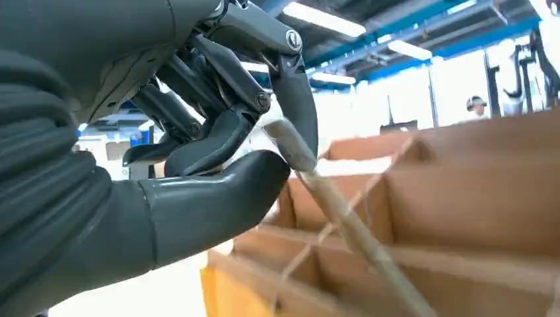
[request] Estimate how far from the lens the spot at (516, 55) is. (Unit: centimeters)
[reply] Its depth is about 142.5 cm.
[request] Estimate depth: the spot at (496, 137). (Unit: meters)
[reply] Estimated at 0.178 m.
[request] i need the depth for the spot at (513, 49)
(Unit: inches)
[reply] 56.4 in.
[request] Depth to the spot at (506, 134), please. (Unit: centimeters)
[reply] About 17.5 cm from the camera.
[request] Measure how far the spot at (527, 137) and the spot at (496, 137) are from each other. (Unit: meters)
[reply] roughly 0.015 m
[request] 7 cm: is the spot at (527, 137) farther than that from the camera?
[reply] yes
